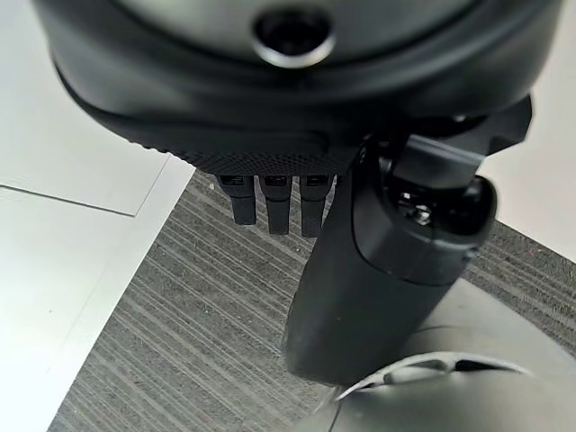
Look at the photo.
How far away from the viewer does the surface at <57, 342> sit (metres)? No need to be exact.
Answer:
0.59
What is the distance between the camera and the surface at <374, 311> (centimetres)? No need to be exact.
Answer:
7
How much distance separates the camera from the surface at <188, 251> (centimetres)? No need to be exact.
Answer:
62
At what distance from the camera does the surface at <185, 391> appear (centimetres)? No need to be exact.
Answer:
58
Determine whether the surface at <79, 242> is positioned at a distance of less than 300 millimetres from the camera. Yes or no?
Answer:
no
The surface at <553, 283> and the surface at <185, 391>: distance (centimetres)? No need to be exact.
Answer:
76
